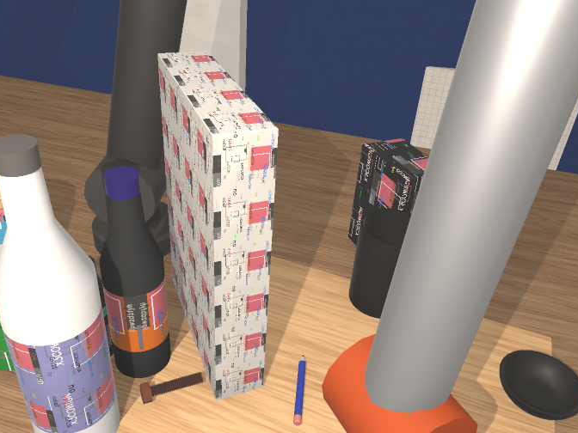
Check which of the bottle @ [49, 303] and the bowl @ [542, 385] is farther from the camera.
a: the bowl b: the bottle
a
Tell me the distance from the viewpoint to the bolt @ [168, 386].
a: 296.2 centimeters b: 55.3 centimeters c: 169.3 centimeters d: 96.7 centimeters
b
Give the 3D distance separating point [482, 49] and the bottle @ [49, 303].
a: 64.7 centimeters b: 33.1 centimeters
b
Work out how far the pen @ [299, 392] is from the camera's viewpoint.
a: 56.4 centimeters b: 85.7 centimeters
a
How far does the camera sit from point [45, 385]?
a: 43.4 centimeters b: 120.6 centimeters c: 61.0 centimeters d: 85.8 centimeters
a
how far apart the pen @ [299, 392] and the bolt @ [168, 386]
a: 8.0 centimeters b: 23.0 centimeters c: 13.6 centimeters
c
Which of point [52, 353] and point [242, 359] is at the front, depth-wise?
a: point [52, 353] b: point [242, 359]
a
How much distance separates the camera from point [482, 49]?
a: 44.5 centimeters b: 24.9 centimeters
b
